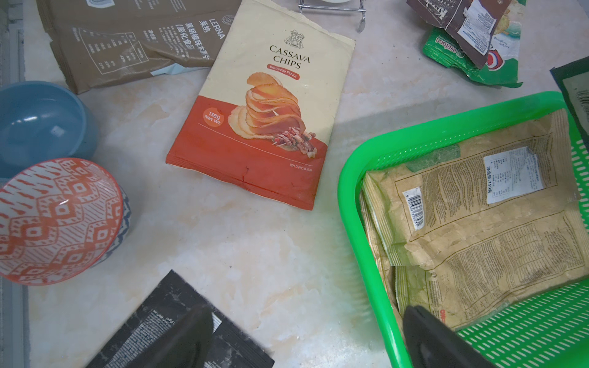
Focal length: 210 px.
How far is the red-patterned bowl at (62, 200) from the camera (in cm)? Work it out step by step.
Real size ≈ 11.4 cm
Edges: (61, 158), (61, 281)
Size in the image = 281 − 158 = 123 px
Distance from the camera = focal length × real size ÷ size in the image = 210 × 11.4 ÷ 123 = 19.5 cm
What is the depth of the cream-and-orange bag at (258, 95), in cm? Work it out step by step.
Real size ≈ 18.7 cm
Edges: (207, 77), (333, 121)
Size in the image = √((333 − 207)² + (121 − 77)²) = 133 px
Distance from the camera = focal length × real size ÷ size in the image = 210 × 18.7 ÷ 133 = 29.5 cm
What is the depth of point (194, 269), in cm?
24.7
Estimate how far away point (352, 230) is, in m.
0.189
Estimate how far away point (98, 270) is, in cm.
23.5
